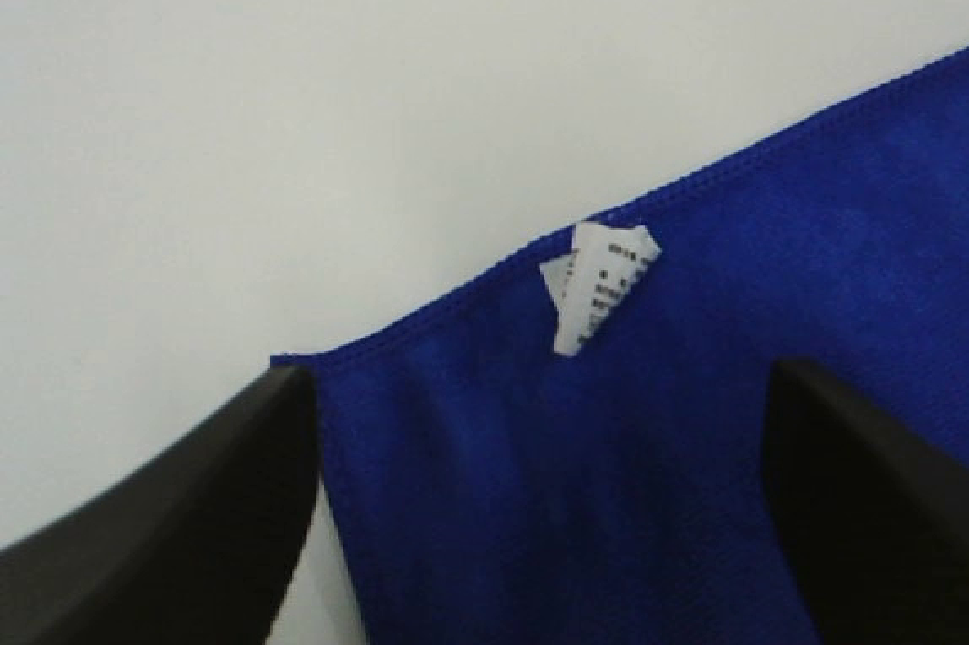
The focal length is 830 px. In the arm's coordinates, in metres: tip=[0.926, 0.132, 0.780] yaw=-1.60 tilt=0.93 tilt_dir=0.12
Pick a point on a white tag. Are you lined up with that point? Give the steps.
White tag: pixel (595, 279)
Spot straight below the gripper: (577, 496)
Error right in the image ≈ 0.007 m
Error up in the image ≈ 0.040 m
Image right, in the arm's axes = (cos(yaw), sin(yaw)) = (cos(-1.60), sin(-1.60)) = (-0.029, -1.000)
Image up, in the arm's axes = (-sin(yaw), cos(yaw)) = (1.000, -0.029)
Move = error right · image right + error up · image up = 0.007 · (-0.029, -1.000) + 0.040 · (1.000, -0.029) = (0.040, -0.008) m
Goal = tip + move = (0.926, 0.132) + (0.040, -0.008) = (0.966, 0.124) m
Length of the move = √(0.040² + (-0.008)²) = 0.041 m
Lined up (within 0.02 m)? 0.041 ≥ 0.02, so no
